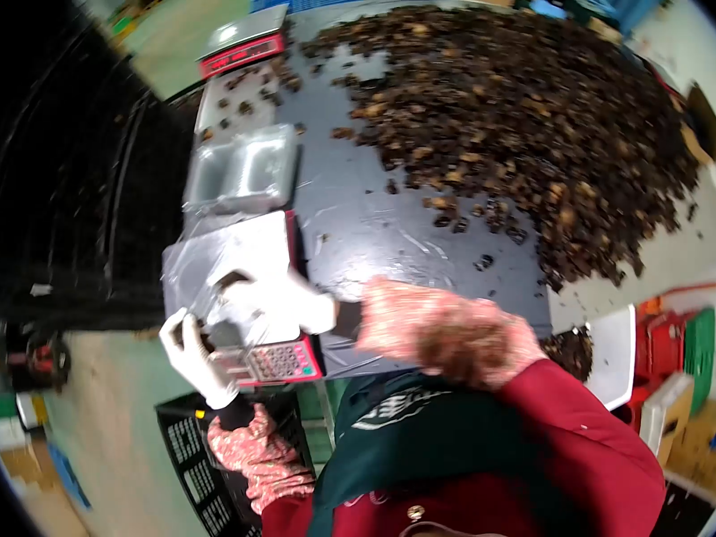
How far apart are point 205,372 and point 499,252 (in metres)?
0.551

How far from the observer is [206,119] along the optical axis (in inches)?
25.31

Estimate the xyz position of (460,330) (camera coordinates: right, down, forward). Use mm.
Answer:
(113, 68, 283)

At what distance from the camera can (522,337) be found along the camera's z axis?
0.262 meters

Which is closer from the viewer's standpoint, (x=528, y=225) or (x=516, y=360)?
(x=516, y=360)

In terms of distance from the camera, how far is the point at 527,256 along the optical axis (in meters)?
0.495

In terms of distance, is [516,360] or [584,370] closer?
[516,360]

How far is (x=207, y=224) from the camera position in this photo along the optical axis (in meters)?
0.457

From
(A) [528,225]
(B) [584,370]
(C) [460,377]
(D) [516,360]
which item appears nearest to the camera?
(D) [516,360]

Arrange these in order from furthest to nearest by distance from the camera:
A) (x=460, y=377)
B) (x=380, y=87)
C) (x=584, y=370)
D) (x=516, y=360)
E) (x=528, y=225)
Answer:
(x=584, y=370) > (x=380, y=87) > (x=528, y=225) > (x=460, y=377) > (x=516, y=360)

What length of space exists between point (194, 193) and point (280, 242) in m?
0.305

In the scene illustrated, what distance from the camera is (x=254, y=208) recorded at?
0.536 meters

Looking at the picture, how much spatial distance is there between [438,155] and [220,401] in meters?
0.582

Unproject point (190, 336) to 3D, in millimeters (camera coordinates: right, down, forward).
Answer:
(-216, 84, 297)

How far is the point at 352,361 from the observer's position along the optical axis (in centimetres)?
50.5

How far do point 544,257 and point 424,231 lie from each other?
0.881 feet

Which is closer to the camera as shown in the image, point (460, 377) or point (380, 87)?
point (460, 377)

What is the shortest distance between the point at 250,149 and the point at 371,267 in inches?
15.01

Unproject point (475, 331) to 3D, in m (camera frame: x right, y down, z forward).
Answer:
(0.130, 0.069, 0.278)

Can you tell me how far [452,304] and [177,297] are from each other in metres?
0.482

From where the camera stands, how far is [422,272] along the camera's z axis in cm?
51.6

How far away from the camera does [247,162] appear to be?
21.18 inches

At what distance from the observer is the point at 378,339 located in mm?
286
